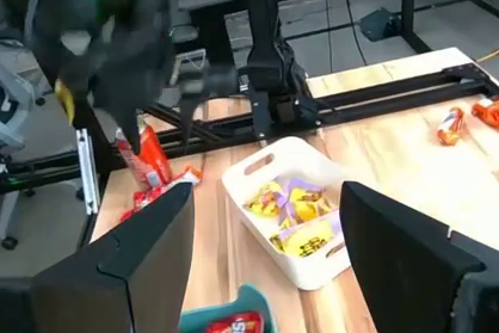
Question: How far is the red candy at (230, 328) laterally from where the fingertips are?
Answer: left by 1.7 centimeters

Question: Give the depth of the red candy at (230, 328) relative to the camera.
Answer: 42.1 centimeters

